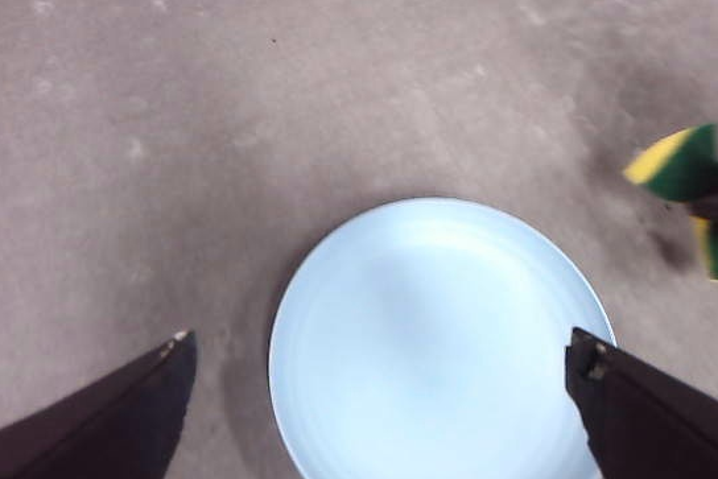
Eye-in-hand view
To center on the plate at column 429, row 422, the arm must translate right.
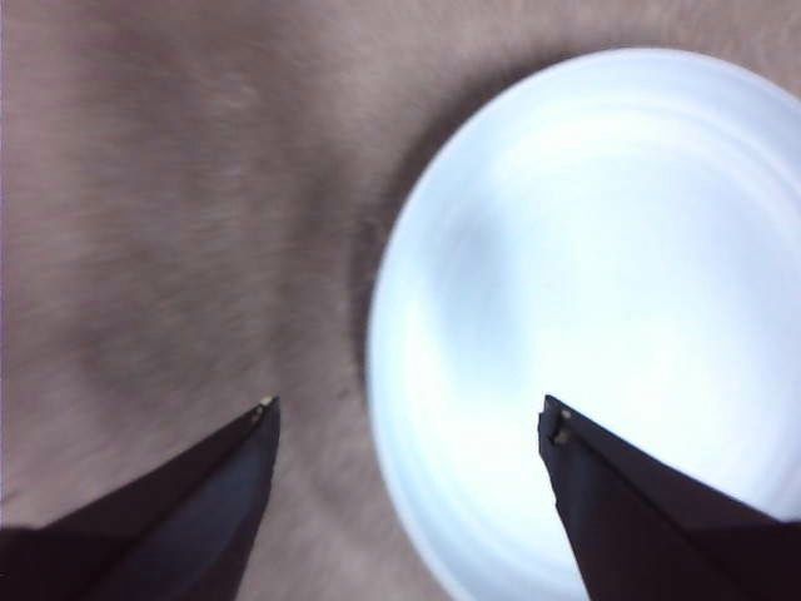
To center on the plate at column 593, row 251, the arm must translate right.
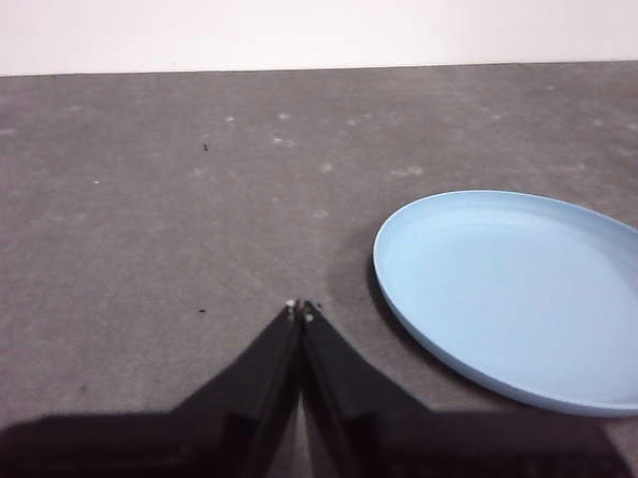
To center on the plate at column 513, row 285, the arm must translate right.
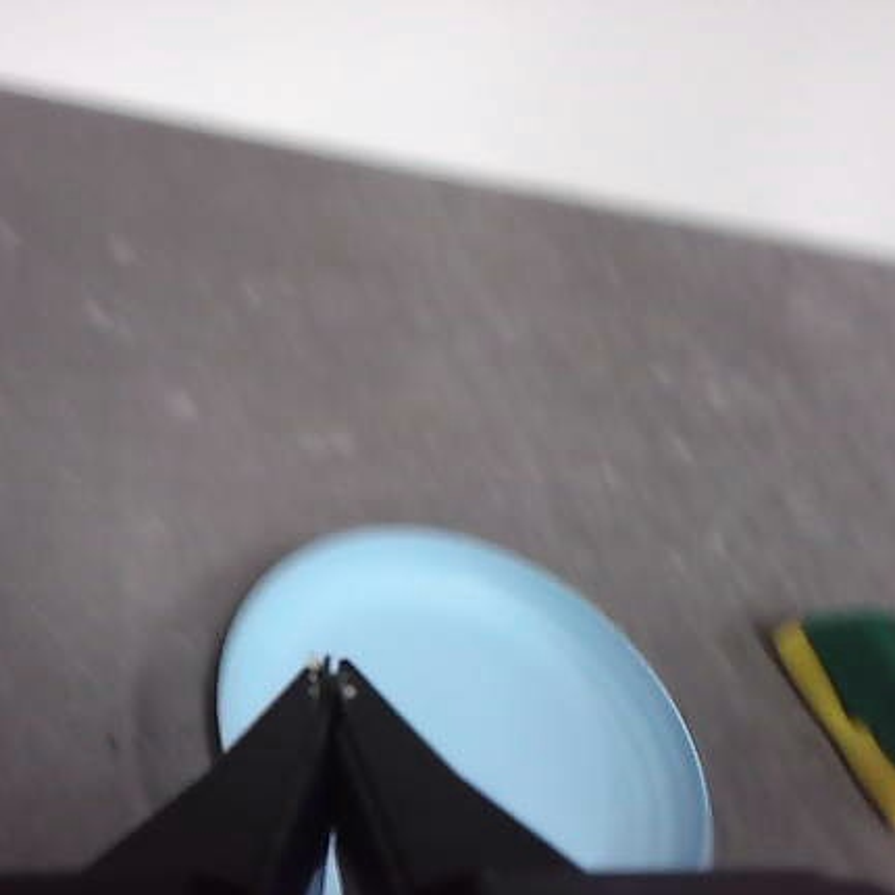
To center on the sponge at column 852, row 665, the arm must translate right.
